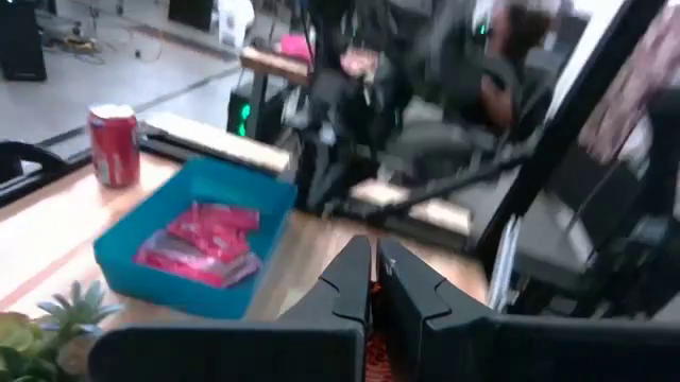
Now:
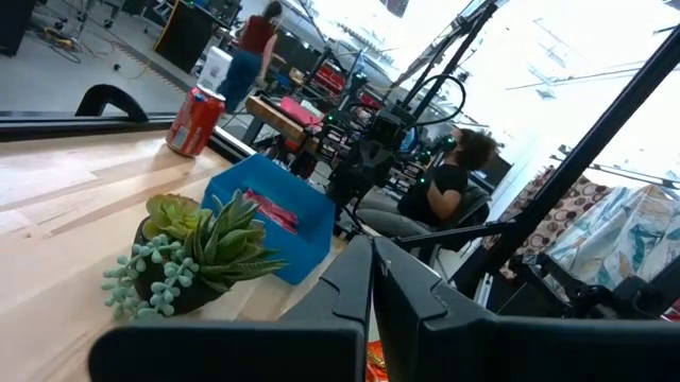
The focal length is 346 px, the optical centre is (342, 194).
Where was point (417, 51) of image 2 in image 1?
out of view
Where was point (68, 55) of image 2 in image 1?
[92, 59]
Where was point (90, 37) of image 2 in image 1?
[106, 31]
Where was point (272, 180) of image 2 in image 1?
[223, 180]
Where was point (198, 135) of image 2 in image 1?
[119, 161]
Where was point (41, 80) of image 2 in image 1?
[76, 94]
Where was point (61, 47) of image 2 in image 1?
[84, 53]
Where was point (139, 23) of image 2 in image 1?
out of view
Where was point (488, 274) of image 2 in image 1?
[514, 214]
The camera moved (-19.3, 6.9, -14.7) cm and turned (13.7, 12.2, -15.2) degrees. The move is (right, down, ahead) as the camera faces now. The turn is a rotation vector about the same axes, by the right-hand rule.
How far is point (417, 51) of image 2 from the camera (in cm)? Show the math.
In image 1: out of view, so can't triangulate
Depth by eye ~ 434.2 cm
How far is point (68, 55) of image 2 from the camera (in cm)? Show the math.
In image 1: (92, 59)
Lens distortion: small
Without the rotation = (92, 59) rotated by (-13.7, -12.2, 15.2) degrees = (32, 57)
Parallax in x = 32 - 68 = -36 px
Pixels from centre = 32 - 342 = -310 px
Depth = (focal length * move right - pixels from centre * move ahead) / parallax = (346 * (-19.3) - (-310) * (-14.7)) / (-36) = (-6677.8 - 4557) / (-36) = -11234.8 / (-36) = 312.1 cm
